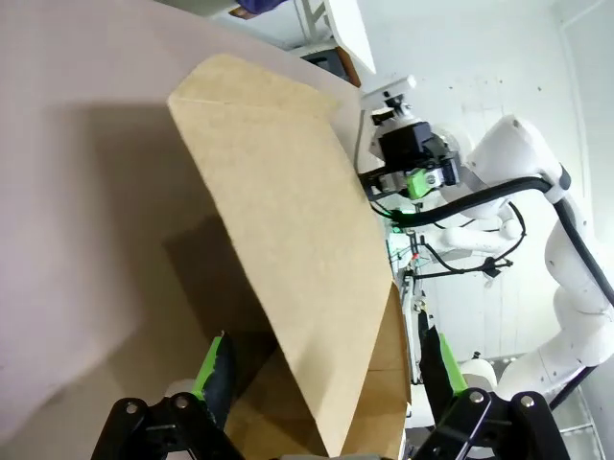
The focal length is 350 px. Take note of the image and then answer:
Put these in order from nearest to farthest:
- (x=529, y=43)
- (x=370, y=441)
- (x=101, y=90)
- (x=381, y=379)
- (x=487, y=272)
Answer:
(x=101, y=90)
(x=370, y=441)
(x=381, y=379)
(x=487, y=272)
(x=529, y=43)

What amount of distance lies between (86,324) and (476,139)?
3.209m

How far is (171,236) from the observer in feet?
0.642

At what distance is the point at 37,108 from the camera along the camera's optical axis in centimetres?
11.5

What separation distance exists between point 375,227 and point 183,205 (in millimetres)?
200

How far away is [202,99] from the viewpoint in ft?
0.434

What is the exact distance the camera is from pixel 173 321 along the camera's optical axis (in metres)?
0.187

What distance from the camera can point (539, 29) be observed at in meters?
2.189

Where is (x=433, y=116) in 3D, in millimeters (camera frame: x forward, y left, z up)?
(2826, -1115, 1054)

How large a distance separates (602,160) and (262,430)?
3.317 m

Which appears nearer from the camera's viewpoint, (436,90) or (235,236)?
(235,236)

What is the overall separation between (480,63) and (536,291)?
2310 mm

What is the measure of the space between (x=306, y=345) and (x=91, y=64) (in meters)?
0.180

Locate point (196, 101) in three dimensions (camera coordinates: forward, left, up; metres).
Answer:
(0.128, 0.045, 0.054)

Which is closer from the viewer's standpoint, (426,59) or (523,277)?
(426,59)

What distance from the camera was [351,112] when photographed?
0.673 meters

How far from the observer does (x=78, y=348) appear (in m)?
0.127

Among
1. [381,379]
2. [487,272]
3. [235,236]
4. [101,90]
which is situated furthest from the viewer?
[487,272]

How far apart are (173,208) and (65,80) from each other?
3.93 inches

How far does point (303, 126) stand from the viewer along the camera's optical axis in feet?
0.783

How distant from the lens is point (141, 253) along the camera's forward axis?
0.172m

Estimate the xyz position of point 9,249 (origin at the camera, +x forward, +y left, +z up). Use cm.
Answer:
(10.2, 11.9, -0.6)
